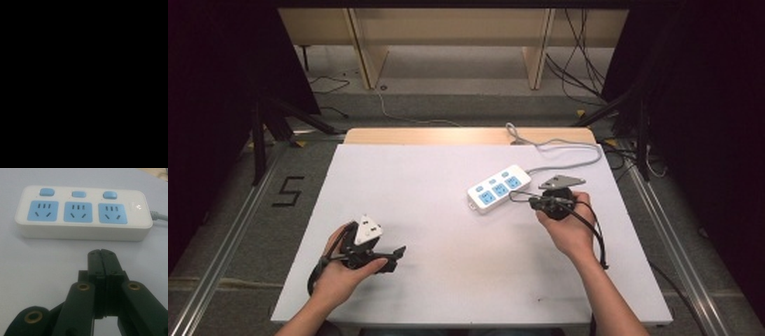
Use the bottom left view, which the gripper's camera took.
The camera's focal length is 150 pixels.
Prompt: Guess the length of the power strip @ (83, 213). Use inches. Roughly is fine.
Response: about 6 inches

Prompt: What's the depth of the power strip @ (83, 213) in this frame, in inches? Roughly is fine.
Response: about 7 inches

